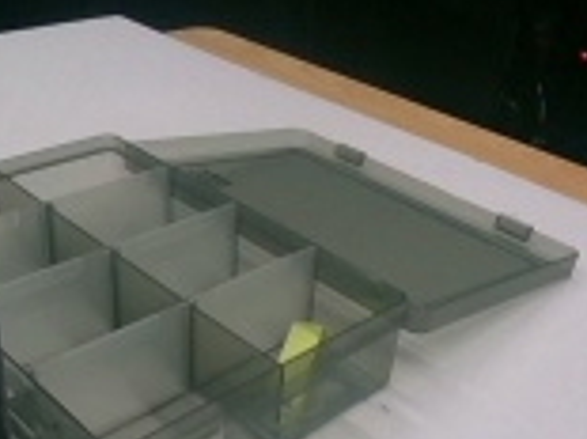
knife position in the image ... not in view
the open lid at 373,221 depth from viewpoint ... 43.2 centimeters
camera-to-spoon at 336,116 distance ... spoon not visible
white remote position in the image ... no white remote visible
